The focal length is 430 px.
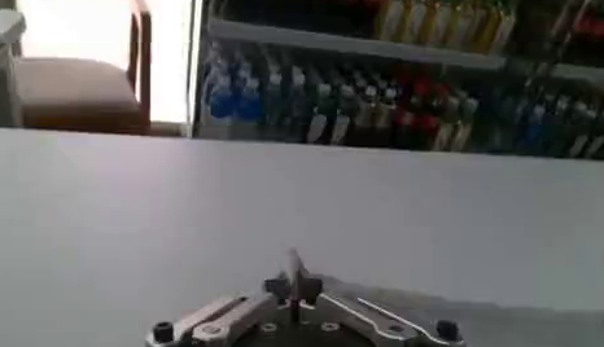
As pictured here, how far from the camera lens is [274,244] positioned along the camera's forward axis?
323mm

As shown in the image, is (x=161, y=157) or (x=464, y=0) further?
(x=464, y=0)

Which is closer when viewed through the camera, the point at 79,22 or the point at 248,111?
the point at 248,111

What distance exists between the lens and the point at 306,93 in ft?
4.079

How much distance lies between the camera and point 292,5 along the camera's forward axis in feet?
3.633

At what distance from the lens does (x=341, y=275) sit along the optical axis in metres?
0.311

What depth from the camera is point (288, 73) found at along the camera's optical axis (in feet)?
4.049

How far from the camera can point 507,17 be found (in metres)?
1.272

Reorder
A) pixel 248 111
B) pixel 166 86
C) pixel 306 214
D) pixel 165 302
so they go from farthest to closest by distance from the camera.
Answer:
pixel 166 86
pixel 248 111
pixel 306 214
pixel 165 302

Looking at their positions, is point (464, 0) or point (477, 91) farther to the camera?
point (477, 91)

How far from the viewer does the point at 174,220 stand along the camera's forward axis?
1.048 feet

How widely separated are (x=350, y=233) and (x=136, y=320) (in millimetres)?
180

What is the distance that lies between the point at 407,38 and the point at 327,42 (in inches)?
9.54

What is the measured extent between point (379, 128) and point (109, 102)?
78.4 centimetres

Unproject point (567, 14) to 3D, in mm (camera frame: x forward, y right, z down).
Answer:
(1202, 701, -422)

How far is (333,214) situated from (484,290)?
12.8cm

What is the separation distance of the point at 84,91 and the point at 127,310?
101.4 cm

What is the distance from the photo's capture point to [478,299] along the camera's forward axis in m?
0.321

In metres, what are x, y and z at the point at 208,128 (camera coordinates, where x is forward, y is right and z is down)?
(1.222, -0.274, -0.129)

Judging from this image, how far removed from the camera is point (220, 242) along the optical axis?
31.2cm

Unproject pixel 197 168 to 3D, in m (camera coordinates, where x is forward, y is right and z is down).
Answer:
(0.384, -0.096, -0.004)

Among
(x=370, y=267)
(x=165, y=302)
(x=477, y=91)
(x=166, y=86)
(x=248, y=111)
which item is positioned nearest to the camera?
(x=165, y=302)

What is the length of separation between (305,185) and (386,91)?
0.980m
